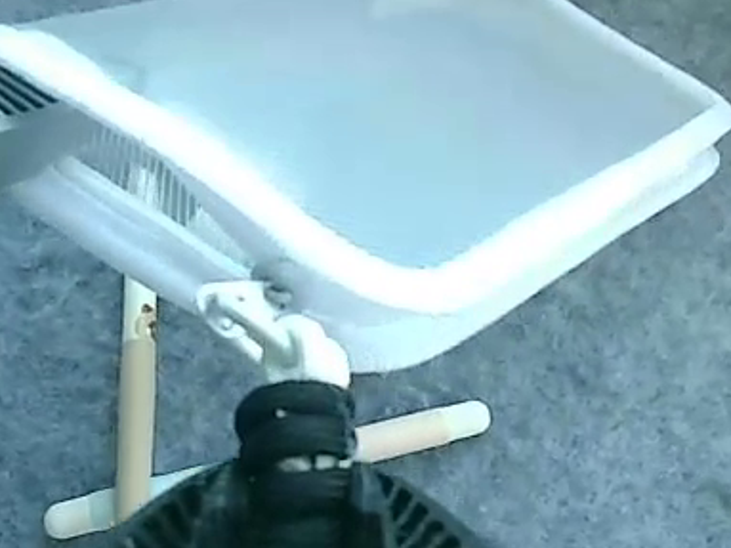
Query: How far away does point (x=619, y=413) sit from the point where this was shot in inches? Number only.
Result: 11.5
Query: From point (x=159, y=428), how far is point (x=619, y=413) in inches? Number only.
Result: 6.0
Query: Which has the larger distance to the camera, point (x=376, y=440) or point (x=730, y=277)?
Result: point (x=730, y=277)
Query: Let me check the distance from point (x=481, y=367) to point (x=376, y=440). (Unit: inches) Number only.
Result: 1.8
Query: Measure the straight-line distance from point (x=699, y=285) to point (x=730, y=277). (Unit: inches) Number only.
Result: 0.5
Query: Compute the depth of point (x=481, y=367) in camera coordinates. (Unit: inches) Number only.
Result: 11.5
